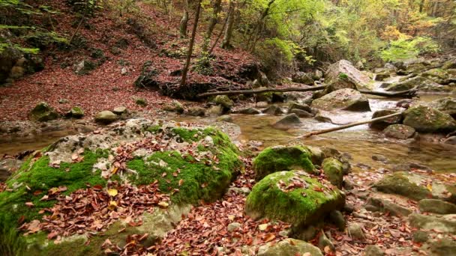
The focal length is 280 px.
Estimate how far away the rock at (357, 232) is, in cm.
395.7
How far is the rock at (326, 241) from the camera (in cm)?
365.0
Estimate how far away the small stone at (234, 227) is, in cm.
396.9
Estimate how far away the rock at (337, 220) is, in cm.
414.1
